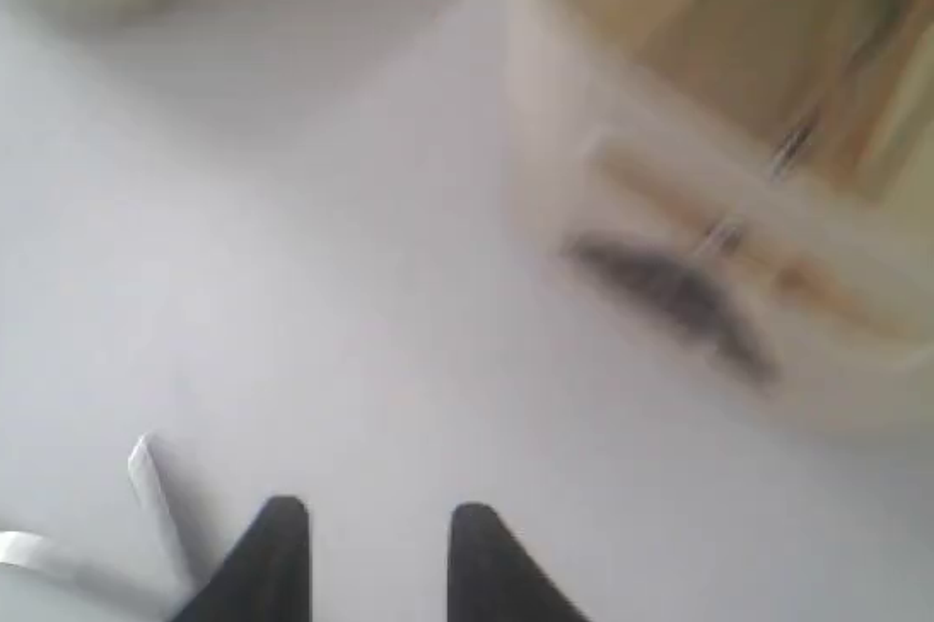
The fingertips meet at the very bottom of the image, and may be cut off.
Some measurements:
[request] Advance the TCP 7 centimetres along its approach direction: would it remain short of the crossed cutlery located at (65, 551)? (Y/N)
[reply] Y.
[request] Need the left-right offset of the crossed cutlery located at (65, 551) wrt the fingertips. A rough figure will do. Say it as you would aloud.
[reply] Left: ten centimetres.
